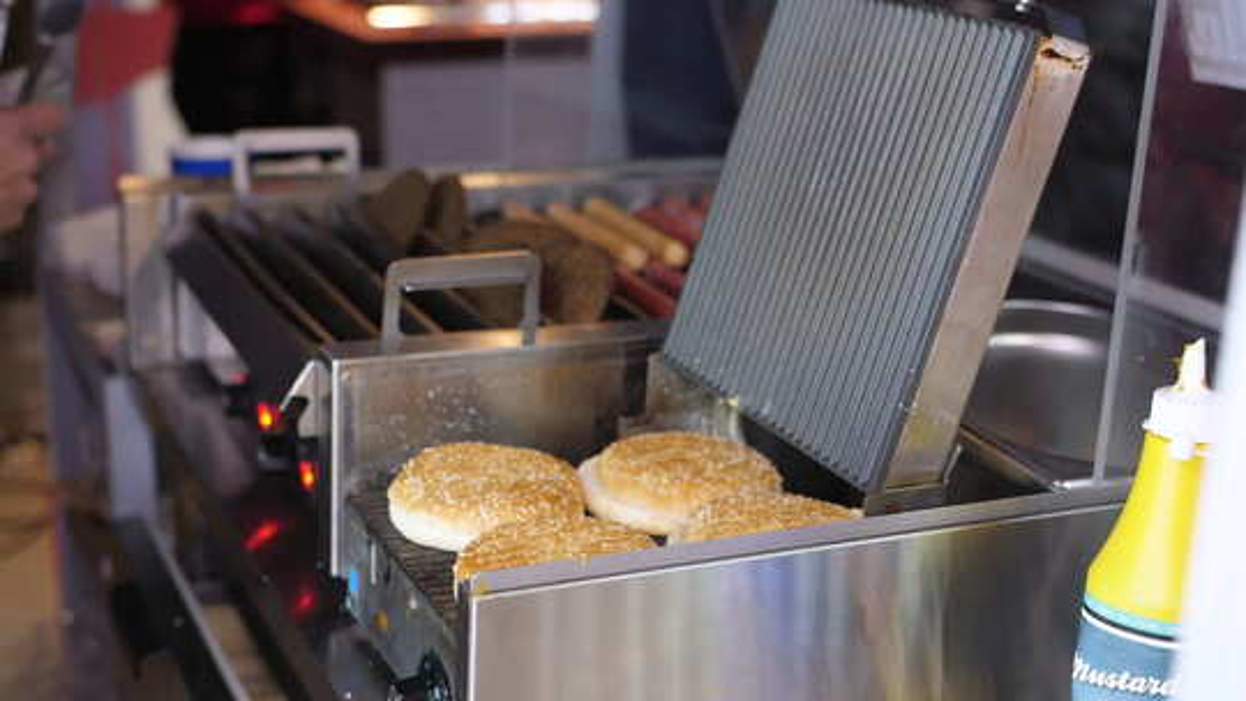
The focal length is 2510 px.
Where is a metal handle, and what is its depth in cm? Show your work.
Location: (462, 280)
Edges: (386, 289), (538, 280)
Apparent size = sqrt((538 - 386)^2 + (289 - 280)^2) = 152 px
Real size ≈ 9.8 cm
Distance = focal length * real size / apparent size = 2510 * 9.8 / 152 = 161.8 cm
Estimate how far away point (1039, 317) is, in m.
1.893
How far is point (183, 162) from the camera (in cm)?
216.1
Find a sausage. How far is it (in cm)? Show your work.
Location: (637, 231)
Edges: (587, 201), (686, 261)
Apparent size = sqrt((686 - 587)^2 + (261 - 201)^2) = 116 px
Real size ≈ 9.4 cm
Distance = focal length * real size / apparent size = 2510 * 9.4 / 116 = 203.4 cm
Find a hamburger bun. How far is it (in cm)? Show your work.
Location: (670, 478)
Edges: (584, 490), (774, 466)
Apparent size = sqrt((774 - 584)^2 + (490 - 466)^2) = 192 px
Real size ≈ 11.9 cm
Distance = focal length * real size / apparent size = 2510 * 11.9 / 192 = 155.6 cm
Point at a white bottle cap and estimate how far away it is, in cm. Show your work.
Location: (1184, 404)
Edges: (1175, 455), (1198, 340)
Apparent size = sqrt((1198 - 1175)^2 + (455 - 340)^2) = 117 px
Real size ≈ 6.0 cm
Distance = focal length * real size / apparent size = 2510 * 6.0 / 117 = 128.7 cm
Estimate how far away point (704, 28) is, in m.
2.326
